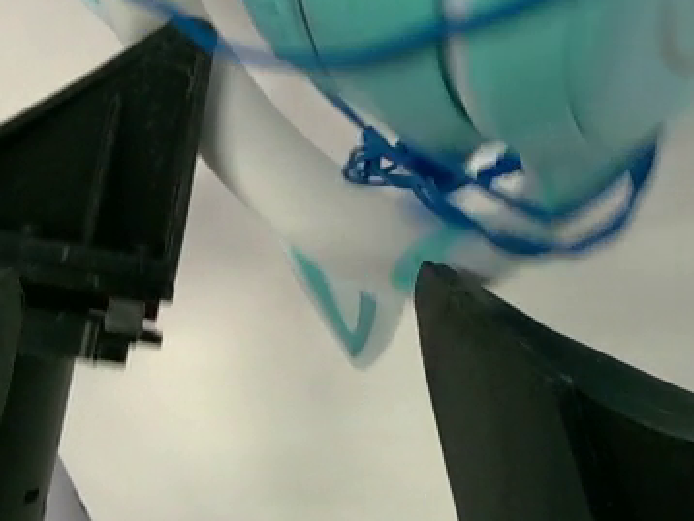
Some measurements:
distance, fingertips to the teal ear-shaped fin at column 359, row 314 (centimetres):
7.0
